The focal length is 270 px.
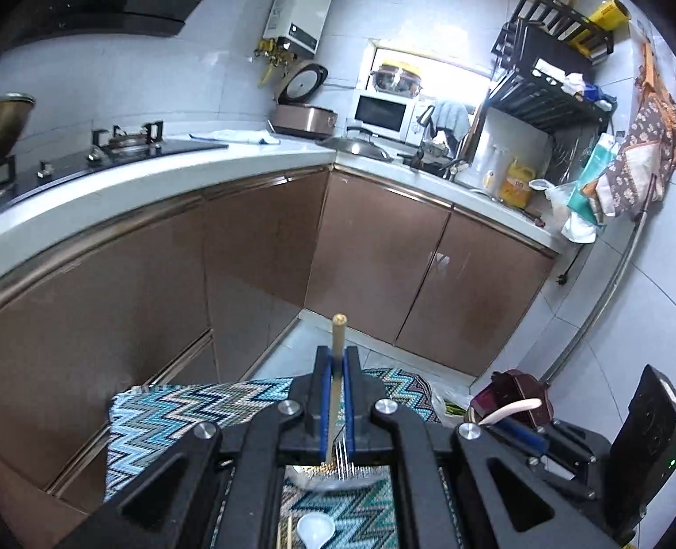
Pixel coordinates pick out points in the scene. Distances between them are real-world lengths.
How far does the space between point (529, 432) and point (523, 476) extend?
0.128 m

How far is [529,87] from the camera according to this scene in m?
0.593

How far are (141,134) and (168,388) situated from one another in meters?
0.552

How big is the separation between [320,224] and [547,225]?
0.900m

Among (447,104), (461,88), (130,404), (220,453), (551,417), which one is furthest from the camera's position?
(461,88)

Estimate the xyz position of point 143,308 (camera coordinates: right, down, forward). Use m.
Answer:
(-0.318, 0.053, 0.359)

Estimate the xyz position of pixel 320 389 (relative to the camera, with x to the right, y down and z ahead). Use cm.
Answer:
(-0.6, 3.9, 8.6)

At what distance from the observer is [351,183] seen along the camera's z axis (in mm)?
922

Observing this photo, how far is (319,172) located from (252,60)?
29.42 inches

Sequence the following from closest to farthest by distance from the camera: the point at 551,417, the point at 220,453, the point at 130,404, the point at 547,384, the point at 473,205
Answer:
the point at 220,453
the point at 130,404
the point at 551,417
the point at 547,384
the point at 473,205

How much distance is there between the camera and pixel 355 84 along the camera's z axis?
1.222 metres

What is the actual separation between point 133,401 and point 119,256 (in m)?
0.247

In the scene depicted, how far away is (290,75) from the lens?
104.6 centimetres

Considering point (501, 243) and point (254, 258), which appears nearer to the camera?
point (254, 258)

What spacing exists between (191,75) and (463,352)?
157.1cm

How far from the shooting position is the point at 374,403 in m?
0.081

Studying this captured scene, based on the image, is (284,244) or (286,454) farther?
(284,244)

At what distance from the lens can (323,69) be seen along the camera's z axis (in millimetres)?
1109

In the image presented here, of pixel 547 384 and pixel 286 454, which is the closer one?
pixel 286 454

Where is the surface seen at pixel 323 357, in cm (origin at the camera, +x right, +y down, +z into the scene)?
(-0.6, 3.4, 11.0)

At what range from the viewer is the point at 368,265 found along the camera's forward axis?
1.037 metres

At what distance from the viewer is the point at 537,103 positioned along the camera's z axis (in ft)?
2.266

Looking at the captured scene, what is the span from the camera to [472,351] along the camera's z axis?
1.030m
